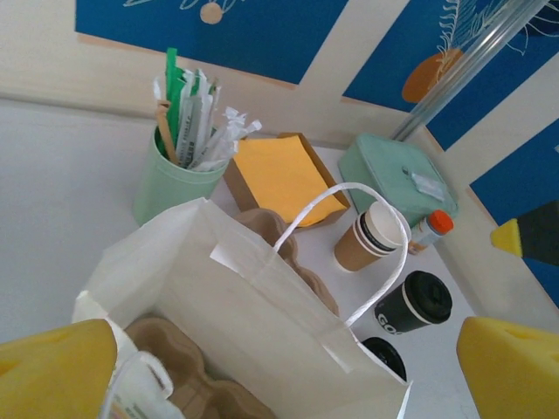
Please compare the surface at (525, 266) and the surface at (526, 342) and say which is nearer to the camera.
the surface at (526, 342)

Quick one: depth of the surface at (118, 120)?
Estimated at 61.9cm.

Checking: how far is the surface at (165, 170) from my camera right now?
The surface at (165, 170) sits about 41.8cm away.

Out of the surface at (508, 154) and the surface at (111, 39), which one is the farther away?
That would be the surface at (508, 154).

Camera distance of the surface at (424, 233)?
It's 73.6cm away.

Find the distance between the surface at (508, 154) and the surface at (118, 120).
I'd say 83.0cm.

